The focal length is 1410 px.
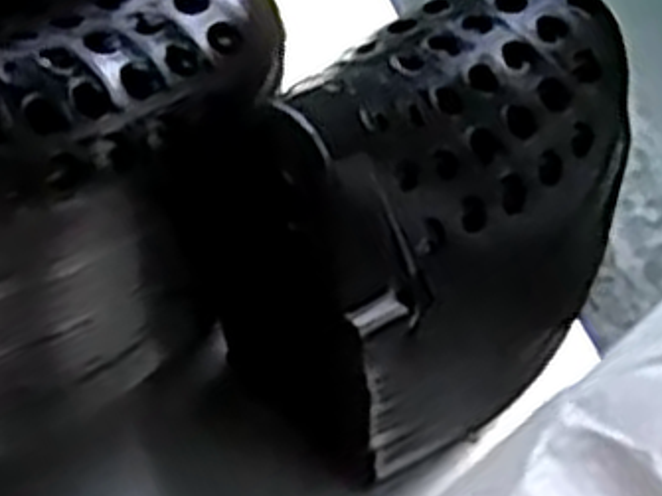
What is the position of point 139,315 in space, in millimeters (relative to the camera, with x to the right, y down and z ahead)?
(-56, 19, 411)

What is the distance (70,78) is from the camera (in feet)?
1.142

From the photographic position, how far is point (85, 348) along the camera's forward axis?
1.316 feet

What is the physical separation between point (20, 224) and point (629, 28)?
0.293 m

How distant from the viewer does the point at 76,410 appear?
1.388 ft

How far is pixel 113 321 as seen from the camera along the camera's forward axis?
0.402 metres

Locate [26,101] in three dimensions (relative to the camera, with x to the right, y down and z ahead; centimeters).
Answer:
(-7.3, -3.5, 33.9)

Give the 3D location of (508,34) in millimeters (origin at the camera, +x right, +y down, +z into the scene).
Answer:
(52, -62, 405)

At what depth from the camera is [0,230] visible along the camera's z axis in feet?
1.128

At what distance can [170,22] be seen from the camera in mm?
376

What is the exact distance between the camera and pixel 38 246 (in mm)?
353

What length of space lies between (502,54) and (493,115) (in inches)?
0.89

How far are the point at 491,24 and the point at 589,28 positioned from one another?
31 mm

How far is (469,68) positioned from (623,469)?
0.767ft

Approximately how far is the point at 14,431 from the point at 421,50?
0.534ft

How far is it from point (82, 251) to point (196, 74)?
0.181ft

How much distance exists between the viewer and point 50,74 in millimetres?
346

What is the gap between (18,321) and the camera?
14.45 inches
